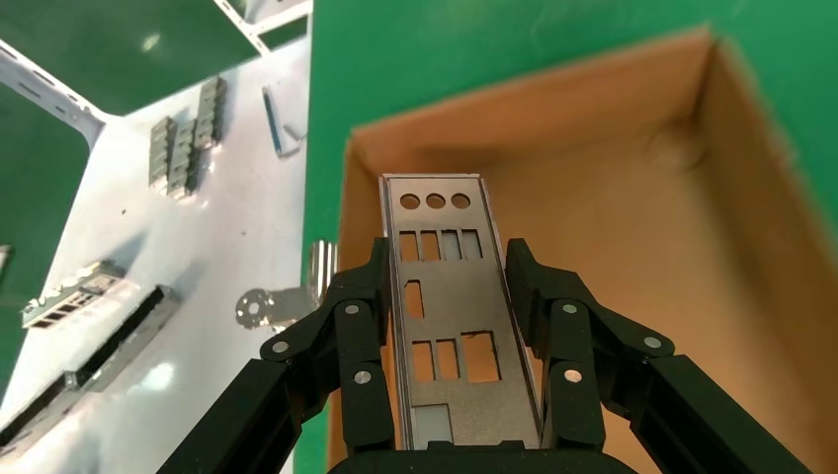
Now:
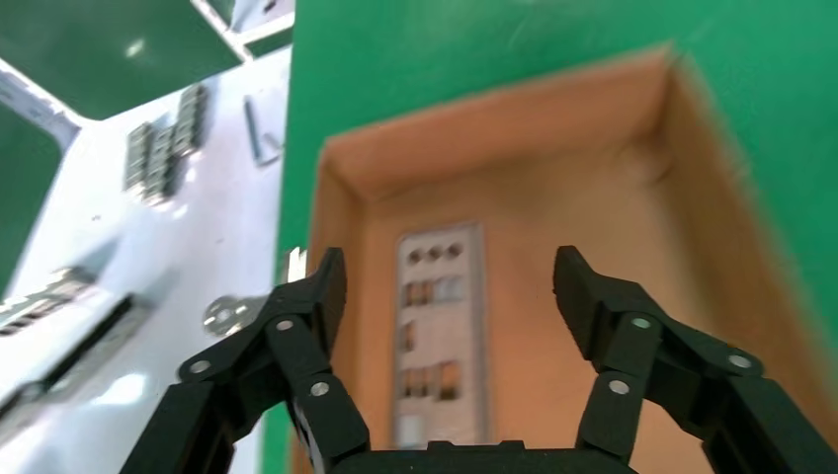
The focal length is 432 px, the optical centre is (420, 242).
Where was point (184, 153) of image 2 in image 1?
[205, 147]
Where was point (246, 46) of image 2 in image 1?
[260, 37]
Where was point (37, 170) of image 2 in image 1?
[64, 166]
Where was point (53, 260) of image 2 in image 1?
[84, 254]
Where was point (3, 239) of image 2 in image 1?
[36, 234]
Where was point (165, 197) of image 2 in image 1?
[189, 191]
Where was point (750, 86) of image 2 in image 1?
[791, 65]
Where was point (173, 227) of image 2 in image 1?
[197, 220]
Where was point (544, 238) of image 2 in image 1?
[569, 229]
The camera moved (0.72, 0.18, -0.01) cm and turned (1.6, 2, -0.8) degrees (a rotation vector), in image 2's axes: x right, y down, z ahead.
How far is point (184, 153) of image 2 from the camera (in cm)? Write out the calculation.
Match in image 1: (205, 147)
Lens distortion: small
Without the rotation = (205, 147) rotated by (-1.6, -2, 0.8) degrees = (188, 155)
Disparity in x = 188 − 184 = 4 px, too small to triangulate
Depth ≈ 50.8 cm
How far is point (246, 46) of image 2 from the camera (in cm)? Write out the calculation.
Match in image 1: (260, 37)
Lens distortion: small
Without the rotation = (260, 37) rotated by (-1.6, -2, 0.8) degrees = (248, 47)
Disparity in x = 248 − 246 = 2 px, too small to triangulate
Depth ≈ 129.4 cm
